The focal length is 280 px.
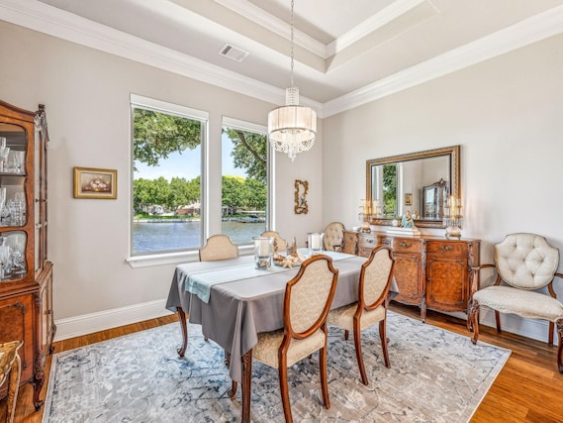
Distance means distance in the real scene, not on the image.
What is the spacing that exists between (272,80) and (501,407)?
4264 millimetres

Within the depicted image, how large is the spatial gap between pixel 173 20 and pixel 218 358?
3262mm

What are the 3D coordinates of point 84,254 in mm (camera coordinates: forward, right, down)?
(2928, -2047, 443)

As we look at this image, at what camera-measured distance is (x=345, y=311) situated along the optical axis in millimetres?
2294

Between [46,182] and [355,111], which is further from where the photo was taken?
[355,111]

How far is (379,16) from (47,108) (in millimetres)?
3577

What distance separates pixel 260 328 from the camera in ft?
5.62

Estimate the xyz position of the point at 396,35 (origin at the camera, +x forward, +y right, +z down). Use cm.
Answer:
(308, 125, -192)

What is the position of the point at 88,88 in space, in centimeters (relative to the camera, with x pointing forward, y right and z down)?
(294, -202, -128)

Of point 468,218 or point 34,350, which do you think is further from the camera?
point 468,218

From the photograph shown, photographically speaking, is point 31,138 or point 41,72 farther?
point 41,72

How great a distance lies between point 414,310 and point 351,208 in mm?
1776

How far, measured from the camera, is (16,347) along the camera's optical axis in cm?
147

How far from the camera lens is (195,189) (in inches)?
151

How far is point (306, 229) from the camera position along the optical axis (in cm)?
499

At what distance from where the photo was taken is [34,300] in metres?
1.90

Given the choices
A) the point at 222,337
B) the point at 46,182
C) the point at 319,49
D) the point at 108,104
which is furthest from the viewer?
the point at 319,49

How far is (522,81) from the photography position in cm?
299

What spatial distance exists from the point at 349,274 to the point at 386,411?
3.01 ft

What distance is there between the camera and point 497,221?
10.4 ft

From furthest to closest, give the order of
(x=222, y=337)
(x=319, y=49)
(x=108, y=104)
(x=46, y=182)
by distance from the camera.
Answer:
(x=319, y=49) → (x=108, y=104) → (x=46, y=182) → (x=222, y=337)

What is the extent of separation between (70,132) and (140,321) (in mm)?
2179

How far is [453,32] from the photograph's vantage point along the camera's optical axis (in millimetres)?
3040
